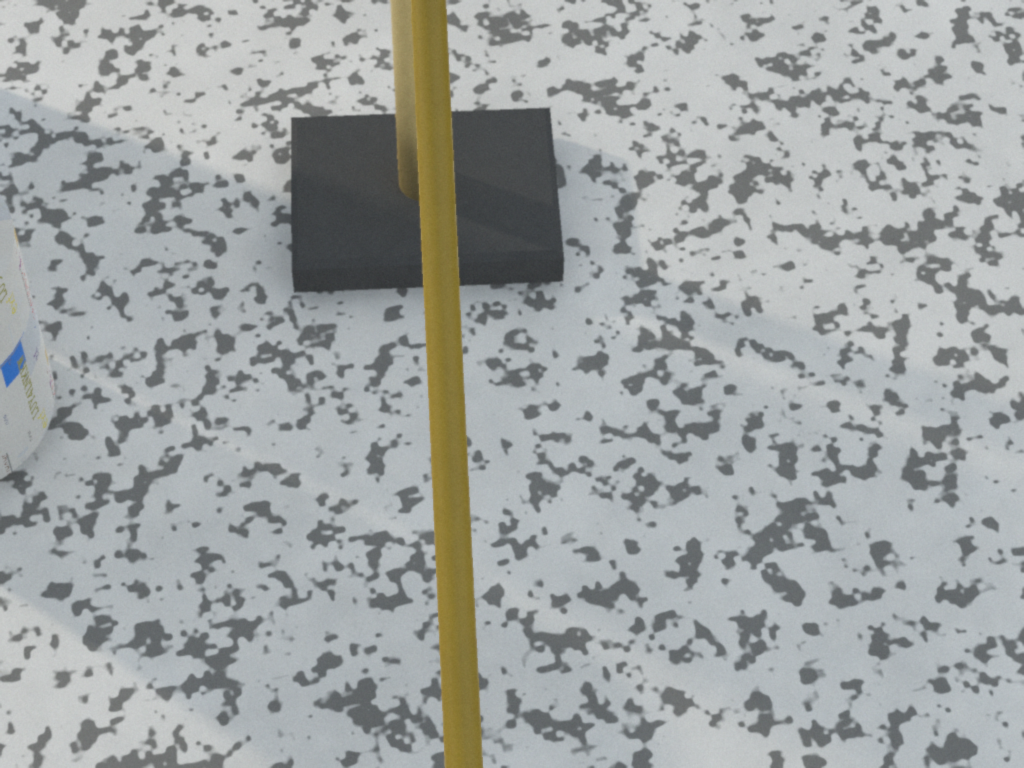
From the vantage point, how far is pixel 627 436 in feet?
2.21

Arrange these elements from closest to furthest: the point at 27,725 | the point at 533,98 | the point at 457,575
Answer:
the point at 457,575, the point at 27,725, the point at 533,98

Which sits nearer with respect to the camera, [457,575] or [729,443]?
[457,575]

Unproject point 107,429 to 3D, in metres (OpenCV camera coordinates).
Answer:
(-0.118, 0.013, 0.675)

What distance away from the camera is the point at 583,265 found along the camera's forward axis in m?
0.71

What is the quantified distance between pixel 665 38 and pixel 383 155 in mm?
113

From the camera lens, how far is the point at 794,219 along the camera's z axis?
0.72 meters

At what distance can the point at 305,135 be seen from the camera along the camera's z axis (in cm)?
72.3

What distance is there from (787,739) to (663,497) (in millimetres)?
82

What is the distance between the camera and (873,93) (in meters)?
0.76

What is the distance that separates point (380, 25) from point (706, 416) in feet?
0.62

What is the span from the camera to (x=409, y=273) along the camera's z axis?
0.70 m

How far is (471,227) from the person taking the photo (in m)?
0.70

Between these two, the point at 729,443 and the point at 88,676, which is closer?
the point at 88,676

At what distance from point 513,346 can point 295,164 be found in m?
0.09

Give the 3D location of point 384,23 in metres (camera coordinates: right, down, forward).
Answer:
(-0.042, -0.120, 0.773)

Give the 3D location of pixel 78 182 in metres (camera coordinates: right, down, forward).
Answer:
(-0.136, -0.063, 0.731)

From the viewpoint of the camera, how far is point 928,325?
0.70 meters

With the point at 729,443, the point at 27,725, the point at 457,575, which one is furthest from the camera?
the point at 729,443

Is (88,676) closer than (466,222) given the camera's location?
Yes

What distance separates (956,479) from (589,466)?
10.5cm

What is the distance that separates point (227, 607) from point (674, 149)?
0.701ft

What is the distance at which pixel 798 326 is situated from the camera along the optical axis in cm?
69.9
